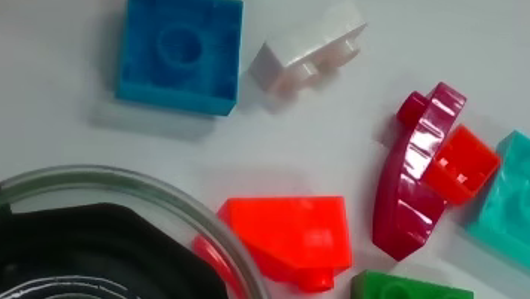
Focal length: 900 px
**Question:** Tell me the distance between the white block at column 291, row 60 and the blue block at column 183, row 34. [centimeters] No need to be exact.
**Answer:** ~3 cm

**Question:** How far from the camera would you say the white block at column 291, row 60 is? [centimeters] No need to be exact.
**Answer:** ~25 cm

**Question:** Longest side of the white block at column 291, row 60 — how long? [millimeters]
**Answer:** ~35 mm

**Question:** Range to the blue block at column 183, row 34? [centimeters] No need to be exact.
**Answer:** ~25 cm

